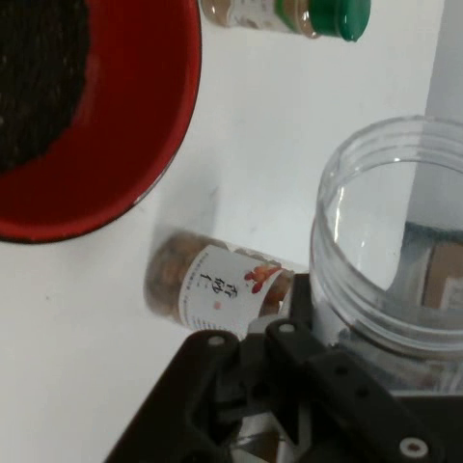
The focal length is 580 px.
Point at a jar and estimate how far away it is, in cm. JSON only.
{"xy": [312, 18], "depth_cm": 34.0}
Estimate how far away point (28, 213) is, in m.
0.237
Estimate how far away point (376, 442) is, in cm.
9.4
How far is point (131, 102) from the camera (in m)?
0.292
